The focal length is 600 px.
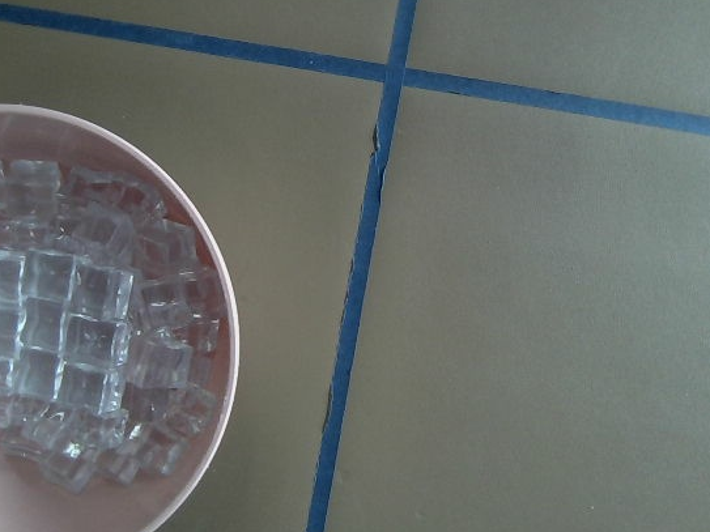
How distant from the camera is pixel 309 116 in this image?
0.344m

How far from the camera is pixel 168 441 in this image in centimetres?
29.8

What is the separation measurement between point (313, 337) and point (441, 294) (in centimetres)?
7.7

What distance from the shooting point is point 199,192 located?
1.133 feet

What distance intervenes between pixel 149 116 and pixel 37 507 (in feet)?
0.708

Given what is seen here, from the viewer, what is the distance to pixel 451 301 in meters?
0.345

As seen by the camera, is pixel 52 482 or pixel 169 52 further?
pixel 169 52

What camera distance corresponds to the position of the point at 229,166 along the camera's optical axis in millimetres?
345

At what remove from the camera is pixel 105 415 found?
0.962ft

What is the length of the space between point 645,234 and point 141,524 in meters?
0.300

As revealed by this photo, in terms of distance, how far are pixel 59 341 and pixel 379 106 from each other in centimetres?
20.9

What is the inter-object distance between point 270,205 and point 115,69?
0.386 ft

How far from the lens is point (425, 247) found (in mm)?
345

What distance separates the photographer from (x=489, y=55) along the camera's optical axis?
0.342m

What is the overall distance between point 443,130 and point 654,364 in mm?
179

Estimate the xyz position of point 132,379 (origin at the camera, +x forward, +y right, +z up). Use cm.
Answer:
(29.5, -10.9, -5.6)

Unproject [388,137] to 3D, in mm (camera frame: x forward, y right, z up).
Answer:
(344, 19, 73)

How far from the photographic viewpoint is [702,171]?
343 millimetres

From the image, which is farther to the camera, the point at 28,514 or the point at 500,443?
the point at 500,443

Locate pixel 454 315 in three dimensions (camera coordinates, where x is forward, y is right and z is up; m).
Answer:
(0.346, 0.057, -0.028)
